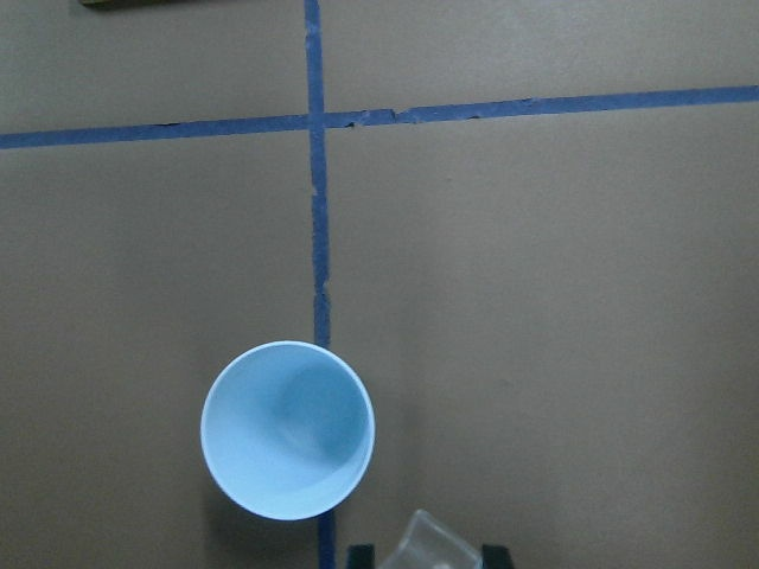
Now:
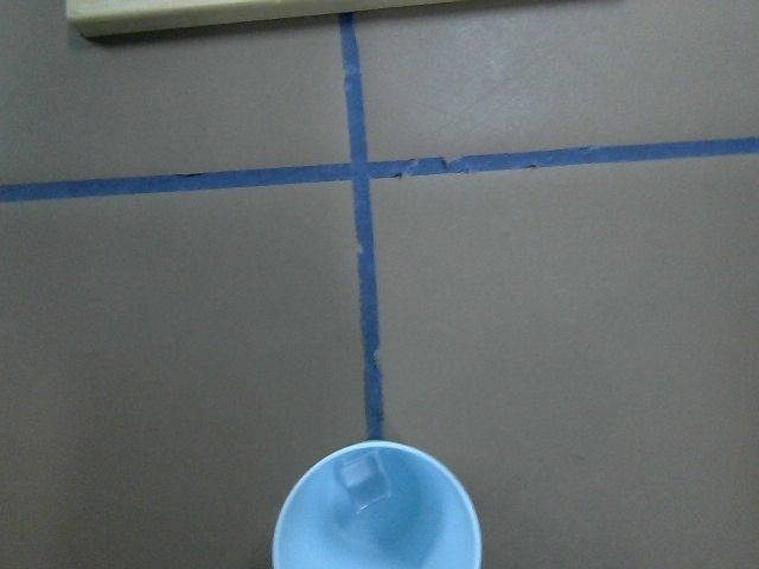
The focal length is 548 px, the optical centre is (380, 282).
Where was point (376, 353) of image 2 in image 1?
[325, 284]
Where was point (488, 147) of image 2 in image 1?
[435, 99]
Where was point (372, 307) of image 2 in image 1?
[323, 244]
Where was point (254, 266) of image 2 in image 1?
[221, 205]
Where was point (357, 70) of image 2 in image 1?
[317, 29]
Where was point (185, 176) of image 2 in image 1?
[164, 126]
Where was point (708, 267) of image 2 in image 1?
[640, 212]
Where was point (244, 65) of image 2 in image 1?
[218, 26]
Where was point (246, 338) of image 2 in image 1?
[212, 269]
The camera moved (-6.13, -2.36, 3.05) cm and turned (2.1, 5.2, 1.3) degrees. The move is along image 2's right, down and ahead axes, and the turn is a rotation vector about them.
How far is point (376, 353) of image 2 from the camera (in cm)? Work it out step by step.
Same point in image 1: (325, 284)
Lens distortion: small
Corrected for the turn = (325, 284) rotated by (-2.1, -5.2, -1.3) degrees = (274, 306)
Shift in x = 274 - 376 = -102 px
Pixels from centre = 274 - 380 = -106 px
Depth = (focal length * move right - pixels from centre * move ahead) / shift = (548 * (-6.13) - (-106) * 3.05) / (-102) = (-3359.24 - (-323.3)) / (-102) = -3035.94 / (-102) = 29.8 cm
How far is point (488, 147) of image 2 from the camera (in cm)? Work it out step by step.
Same point in image 1: (435, 99)
Lens distortion: small
Corrected for the turn = (435, 99) rotated by (-2.1, -5.2, -1.3) degrees = (381, 121)
Shift in x = 381 - 488 = -107 px
Pixels from centre = 381 - 380 = 1 px
Depth = (focal length * move right - pixels from centre * move ahead) / shift = (548 * (-6.13) - 1 * 3.05) / (-107) = (-3359.24 - 3.05) / (-107) = -3362.29 / (-107) = 31.4 cm
